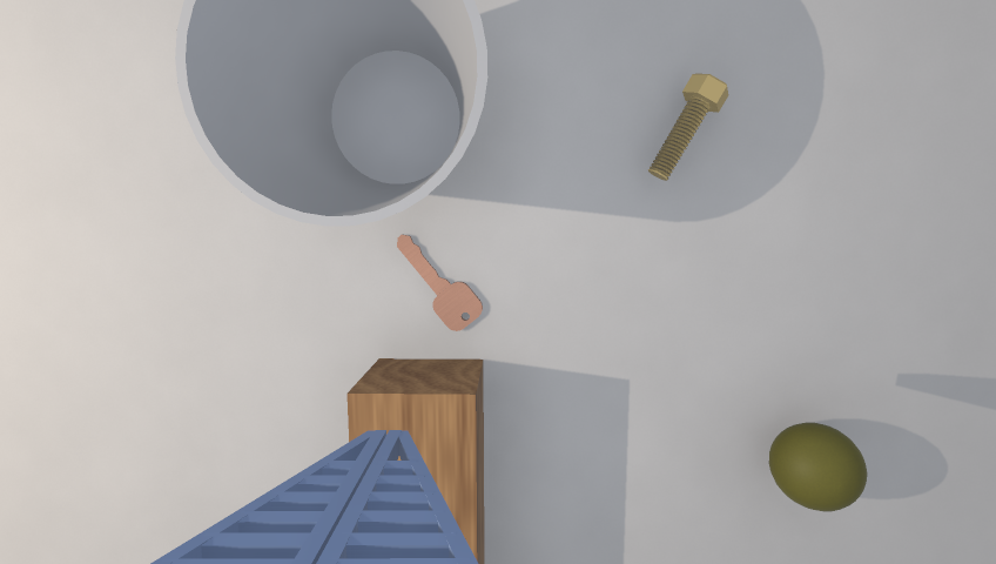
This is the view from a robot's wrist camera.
From the fingertips, how would one move along the gripper's axes to arrive at the bolt?
Options: right 11.0 cm / down 9.2 cm / forward 11.1 cm | left 11.0 cm / down 9.2 cm / forward 11.1 cm | right 11.0 cm / up 9.2 cm / forward 11.1 cm | left 11.0 cm / up 9.2 cm / forward 11.1 cm
Answer: right 11.0 cm / up 9.2 cm / forward 11.1 cm
how much to move the arm left or right and up or down so it lines up with the ball
Options: left 15.9 cm / up 5.5 cm | right 15.9 cm / up 5.5 cm | left 15.9 cm / down 5.5 cm | right 15.9 cm / down 5.5 cm
Answer: right 15.9 cm / down 5.5 cm
Is pixel (x=67, y=28) rightward of where the gripper currently is?
Options: No | Yes
Answer: No
How far from the tips of my gripper is the block?
Options: 7.8 cm | 3.8 cm | 16.2 cm | 1.8 cm
Answer: 7.8 cm
Along the approach axis only, how far from the fingertips to the key?
Options: 6.3 cm | 3.4 cm | 11.9 cm
Answer: 11.9 cm
Should you shift left or right to be lined up with pixel (x=659, y=67)?
Options: left | right
Answer: right
